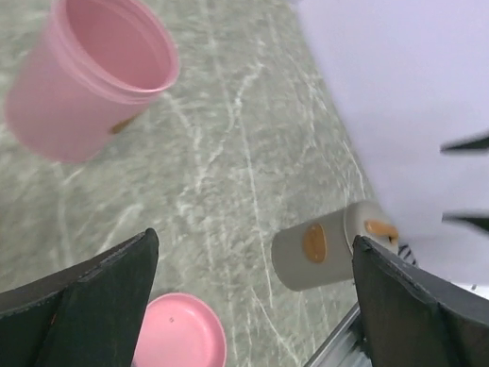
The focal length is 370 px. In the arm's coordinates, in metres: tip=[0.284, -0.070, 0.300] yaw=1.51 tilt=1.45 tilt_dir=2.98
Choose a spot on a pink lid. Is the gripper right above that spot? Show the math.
Pink lid: pixel (180, 348)
Where the gripper would land: (46, 332)
Error right in the picture ≈ 0.139 m
Error up in the picture ≈ 0.001 m
Picture right, in the arm's axes = (cos(yaw), sin(yaw)) = (cos(1.51), sin(1.51)) = (0.061, 0.998)
Picture up, in the arm's axes = (-sin(yaw), cos(yaw)) = (-0.998, 0.061)
Move = error right × picture right + error up × picture up = 0.139 × (0.061, 0.998) + 0.001 × (-0.998, 0.061) = (0.007, 0.139) m
Target = tip + move = (0.284, -0.070) + (0.007, 0.139) = (0.291, 0.069) m
Length of the move = √(0.007² + 0.139²) = 0.139 m
Lined up (within 0.02 m)? 0.139 ≥ 0.02, so no
